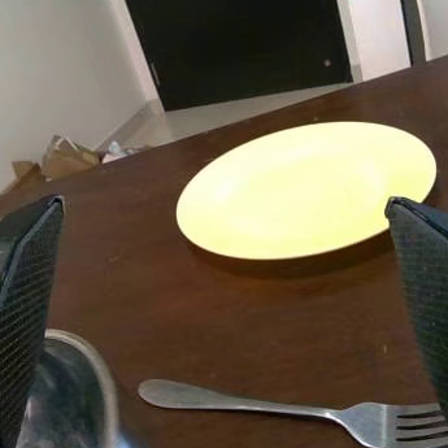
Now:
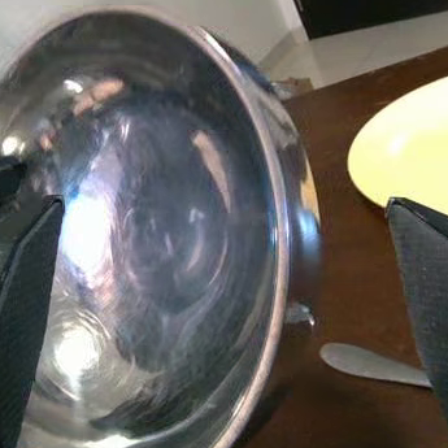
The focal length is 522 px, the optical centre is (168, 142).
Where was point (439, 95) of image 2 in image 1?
[257, 151]
